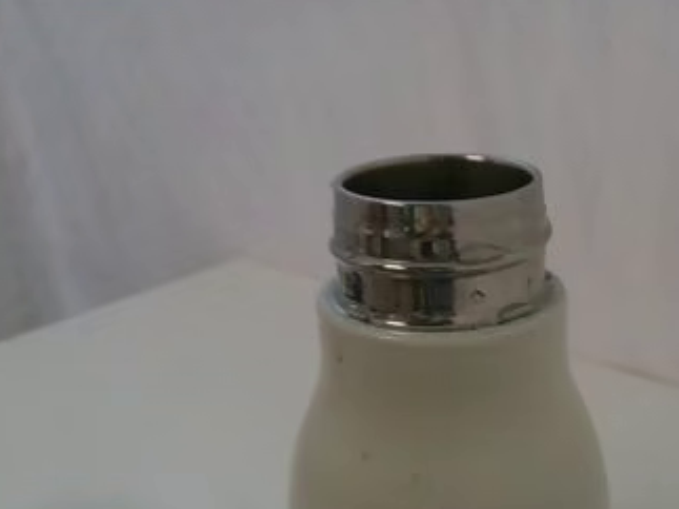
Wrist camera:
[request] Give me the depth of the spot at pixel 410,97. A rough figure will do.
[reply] 60 cm
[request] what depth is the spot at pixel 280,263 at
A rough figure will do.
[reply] 76 cm
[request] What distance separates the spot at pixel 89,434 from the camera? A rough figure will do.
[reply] 53 cm
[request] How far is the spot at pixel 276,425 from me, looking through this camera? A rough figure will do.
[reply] 52 cm
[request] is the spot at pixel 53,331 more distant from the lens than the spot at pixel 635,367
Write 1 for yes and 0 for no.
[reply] 1
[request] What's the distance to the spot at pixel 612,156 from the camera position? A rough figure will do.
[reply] 50 cm
